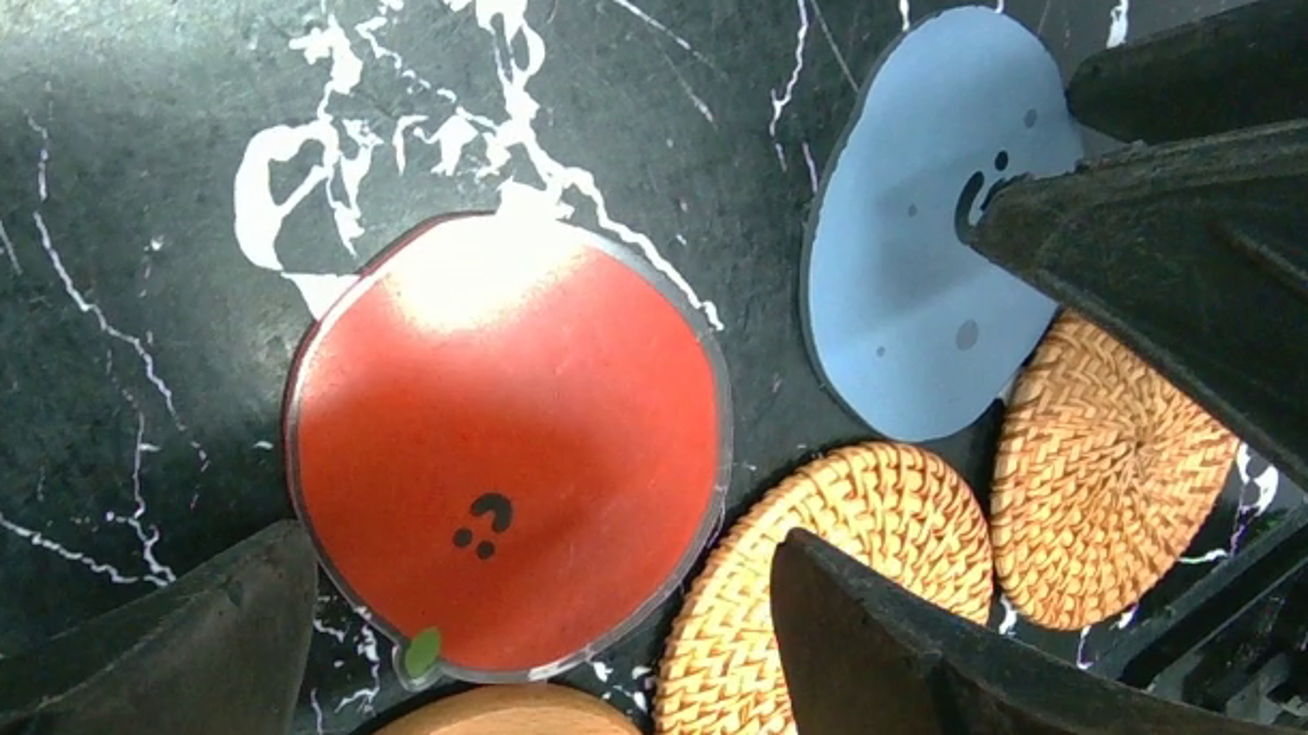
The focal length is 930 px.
> From the camera's point of view, which is nearer: the blue-grey coaster at (927, 324) or the red coaster at (511, 393)?
red coaster
> Estimate the red coaster at (511, 393)'s real width, not how big it looks in the image. [millimetres] Number only.
78
